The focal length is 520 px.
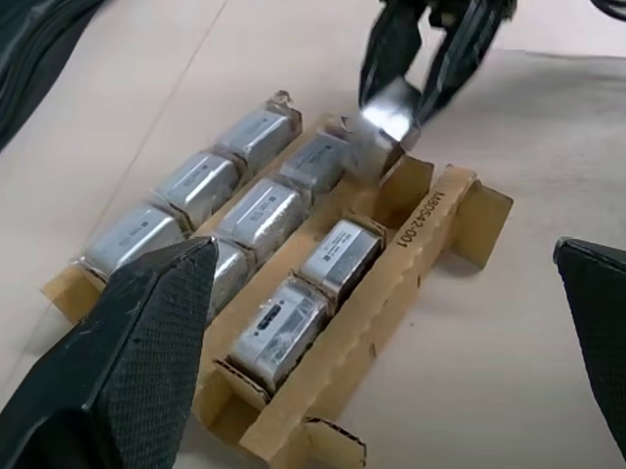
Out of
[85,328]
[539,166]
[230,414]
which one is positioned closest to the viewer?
[85,328]

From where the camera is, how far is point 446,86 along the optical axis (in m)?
0.245

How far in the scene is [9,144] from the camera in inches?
14.24

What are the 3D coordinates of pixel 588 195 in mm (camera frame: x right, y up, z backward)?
(165, 23, -296)

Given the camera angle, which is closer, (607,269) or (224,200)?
(607,269)

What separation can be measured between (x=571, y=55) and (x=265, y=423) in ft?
1.218

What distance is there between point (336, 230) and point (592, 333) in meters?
0.154

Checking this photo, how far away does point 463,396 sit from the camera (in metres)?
0.225

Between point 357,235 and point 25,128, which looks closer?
point 357,235

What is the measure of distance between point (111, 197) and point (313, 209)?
5.45 inches

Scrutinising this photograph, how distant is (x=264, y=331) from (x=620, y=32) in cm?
41.0

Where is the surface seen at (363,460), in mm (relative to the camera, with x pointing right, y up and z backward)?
(19, -84, -192)

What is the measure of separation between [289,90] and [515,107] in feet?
0.544

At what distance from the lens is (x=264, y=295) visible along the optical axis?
229 millimetres

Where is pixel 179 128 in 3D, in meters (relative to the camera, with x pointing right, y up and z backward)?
(-0.093, 0.075, -0.363)

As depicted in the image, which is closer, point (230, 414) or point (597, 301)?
point (597, 301)

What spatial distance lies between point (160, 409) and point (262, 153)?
0.223 meters

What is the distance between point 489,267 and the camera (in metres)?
0.268

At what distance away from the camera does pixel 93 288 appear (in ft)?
0.786

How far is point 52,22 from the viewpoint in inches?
17.38

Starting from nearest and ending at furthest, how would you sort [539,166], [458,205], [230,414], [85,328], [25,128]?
[85,328] → [230,414] → [458,205] → [539,166] → [25,128]

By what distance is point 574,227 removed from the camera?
11.05 inches

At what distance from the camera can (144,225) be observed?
0.244m
